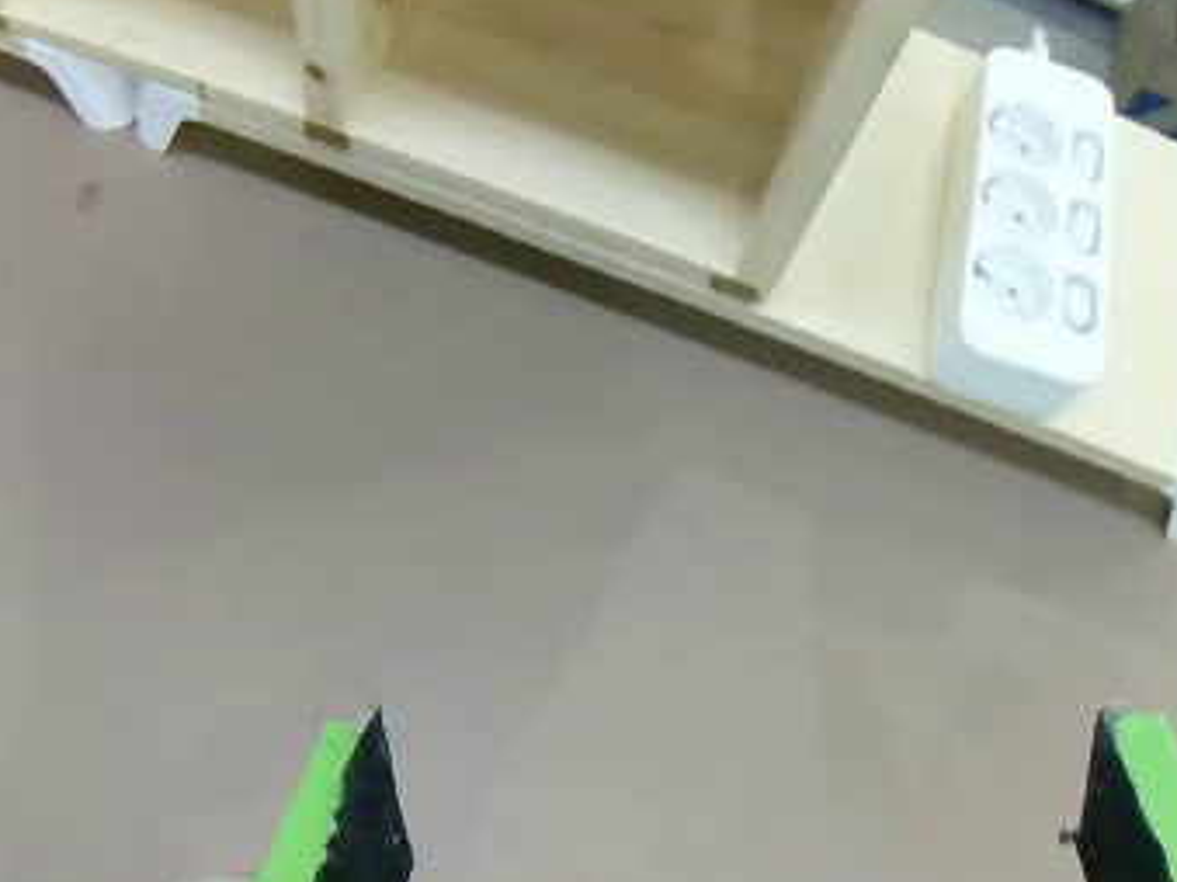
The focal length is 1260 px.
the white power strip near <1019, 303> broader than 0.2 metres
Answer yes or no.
no
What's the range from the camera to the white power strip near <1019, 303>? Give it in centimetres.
52.4
